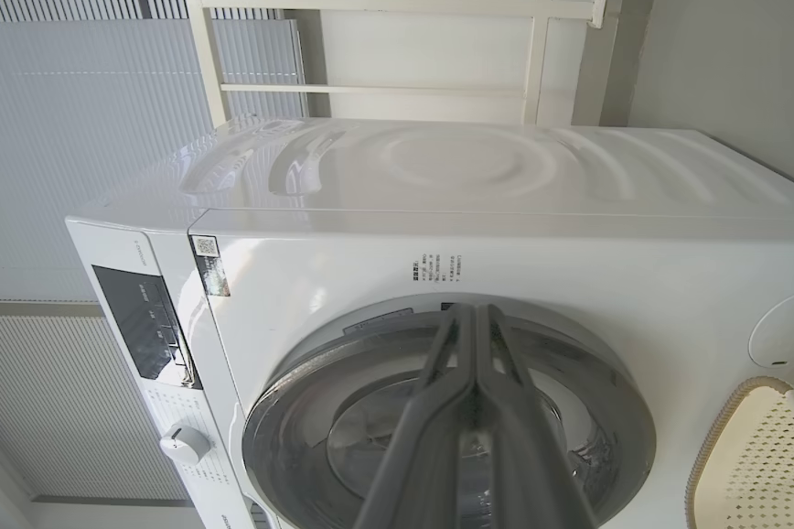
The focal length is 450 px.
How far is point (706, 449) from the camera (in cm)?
51.7
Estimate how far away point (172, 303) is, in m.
0.428
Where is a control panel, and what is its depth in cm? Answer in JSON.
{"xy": [145, 325], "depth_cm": 44.7}
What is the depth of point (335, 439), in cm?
50.2
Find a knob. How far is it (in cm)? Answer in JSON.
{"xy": [184, 444], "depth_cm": 51.4}
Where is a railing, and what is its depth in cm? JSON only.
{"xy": [390, 0], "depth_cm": 99.9}
